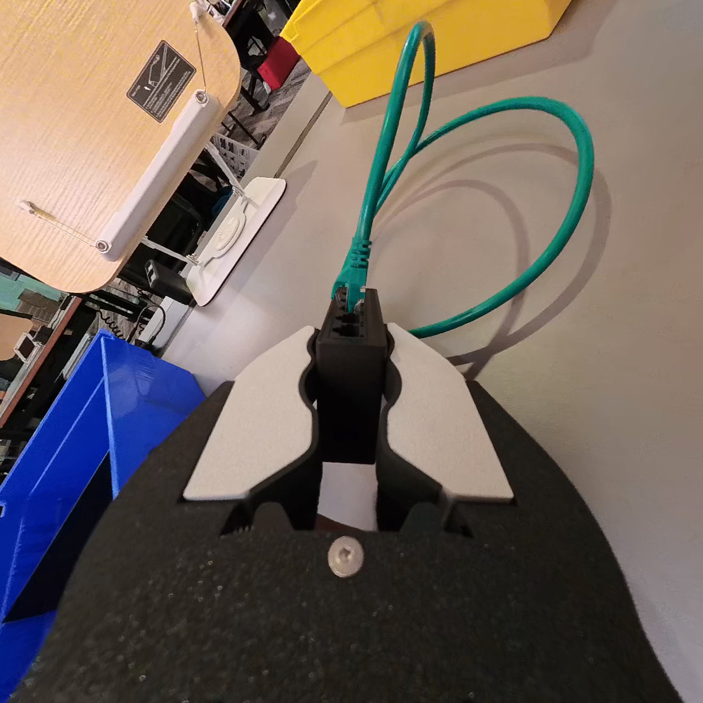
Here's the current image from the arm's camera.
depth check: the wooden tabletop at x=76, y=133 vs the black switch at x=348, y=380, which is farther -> wooden tabletop
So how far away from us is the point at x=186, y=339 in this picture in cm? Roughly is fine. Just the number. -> 44
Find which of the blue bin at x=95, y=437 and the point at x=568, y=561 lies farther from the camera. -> blue bin at x=95, y=437
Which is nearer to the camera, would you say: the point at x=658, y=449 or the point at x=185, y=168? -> point at x=658, y=449
